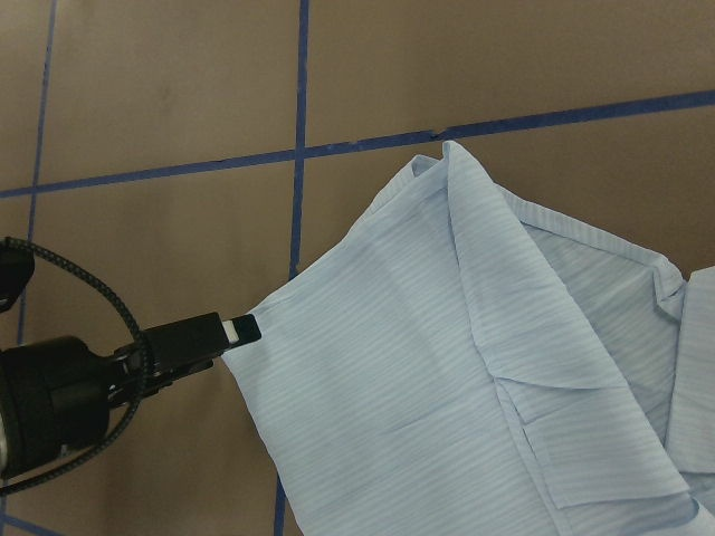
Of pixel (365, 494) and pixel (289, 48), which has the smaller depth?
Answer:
pixel (365, 494)
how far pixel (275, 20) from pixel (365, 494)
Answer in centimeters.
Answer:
42.9 cm
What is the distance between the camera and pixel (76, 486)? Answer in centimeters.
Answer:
54.5 cm
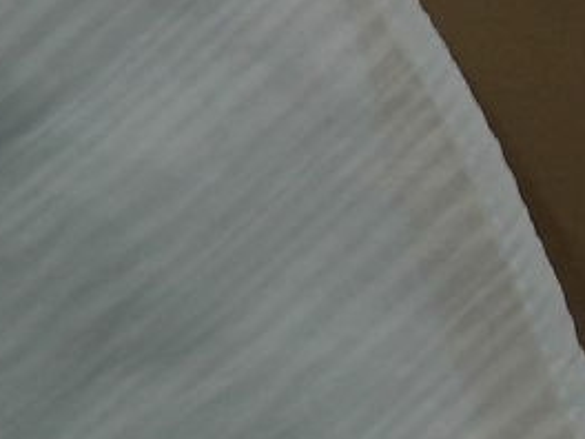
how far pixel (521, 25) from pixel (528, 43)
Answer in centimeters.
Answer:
0.3 cm
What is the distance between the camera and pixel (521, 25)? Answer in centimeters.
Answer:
18.0 cm
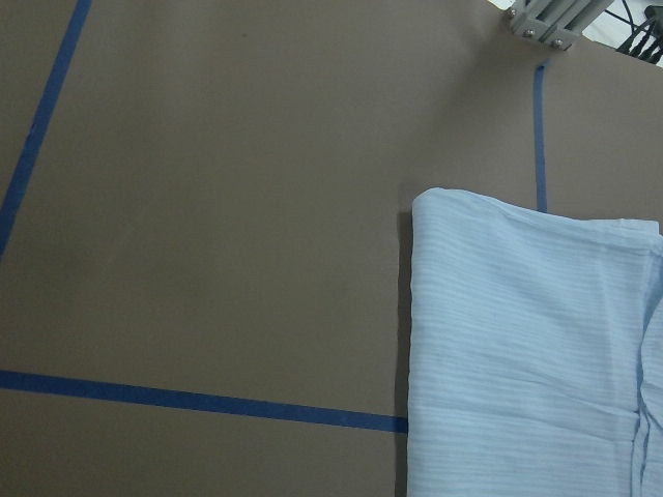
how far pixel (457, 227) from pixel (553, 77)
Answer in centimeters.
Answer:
20.8 cm
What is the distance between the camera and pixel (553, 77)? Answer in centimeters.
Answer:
46.9 cm
